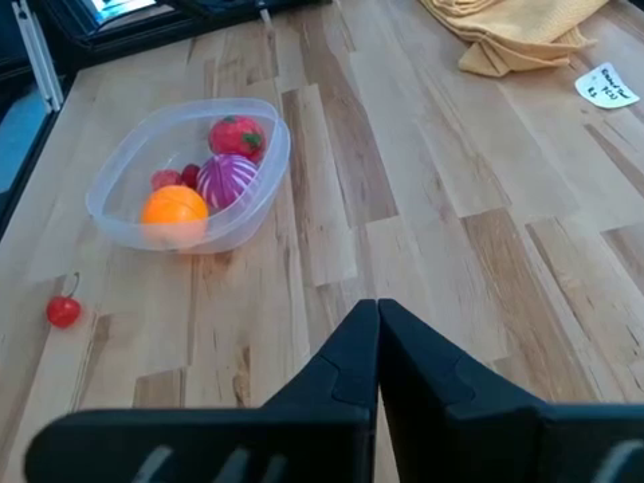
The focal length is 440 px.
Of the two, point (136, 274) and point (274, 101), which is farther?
point (274, 101)

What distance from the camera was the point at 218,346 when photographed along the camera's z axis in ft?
1.06

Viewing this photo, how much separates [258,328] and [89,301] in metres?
0.16

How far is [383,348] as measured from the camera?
85mm

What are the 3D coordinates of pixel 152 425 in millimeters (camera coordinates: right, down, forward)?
(-14, 15, 36)

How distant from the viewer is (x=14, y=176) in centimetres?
53.1

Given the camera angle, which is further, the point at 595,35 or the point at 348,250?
the point at 595,35

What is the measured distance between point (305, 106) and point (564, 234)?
29.3 centimetres

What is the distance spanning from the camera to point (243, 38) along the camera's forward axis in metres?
0.61

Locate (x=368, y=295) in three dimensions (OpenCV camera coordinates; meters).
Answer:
(0.034, 0.040, 0.321)

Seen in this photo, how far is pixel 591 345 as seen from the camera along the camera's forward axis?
0.26 m

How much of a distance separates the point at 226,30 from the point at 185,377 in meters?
0.52

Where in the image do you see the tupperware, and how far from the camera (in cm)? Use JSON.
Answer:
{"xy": [117, 201], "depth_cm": 42.5}

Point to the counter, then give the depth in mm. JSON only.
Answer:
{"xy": [466, 230], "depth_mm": 335}

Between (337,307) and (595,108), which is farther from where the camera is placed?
(595,108)

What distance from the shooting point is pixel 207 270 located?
370 millimetres

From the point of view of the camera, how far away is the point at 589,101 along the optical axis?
388 mm

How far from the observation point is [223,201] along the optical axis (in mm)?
365

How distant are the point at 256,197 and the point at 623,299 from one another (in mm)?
272
